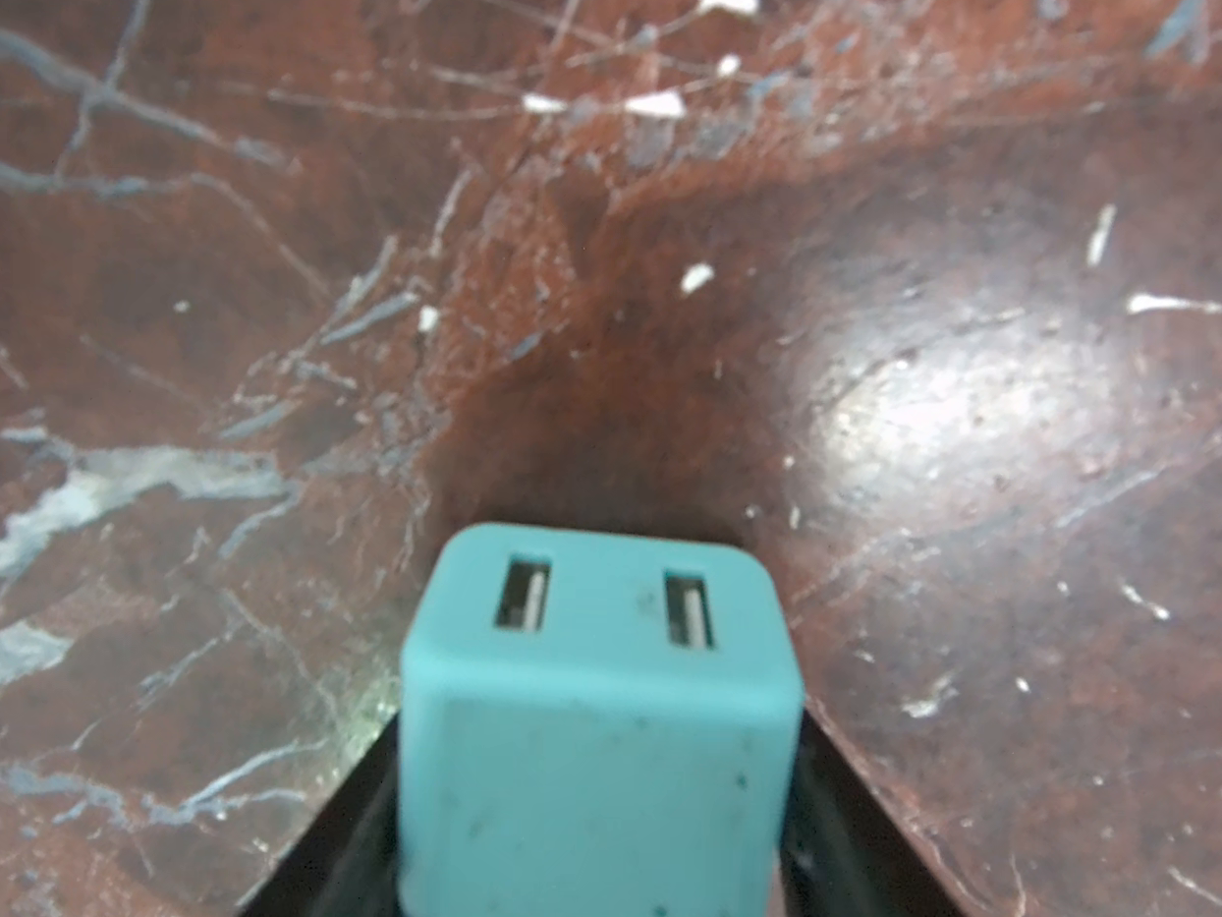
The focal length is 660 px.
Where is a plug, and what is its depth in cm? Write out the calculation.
Pixel: (603, 683)
Endpoints: (399, 741), (795, 746)
Span in pixels = sqrt((795 - 399)^2 + (746 - 741)^2) = 396 px
Real span: about 4.0 cm
Distance from the camera = focal length * real span / span in pixels = 660 * 4.0 / 396 = 6.7 cm
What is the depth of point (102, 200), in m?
0.073
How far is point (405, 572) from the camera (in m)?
0.089
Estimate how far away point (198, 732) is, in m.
0.100
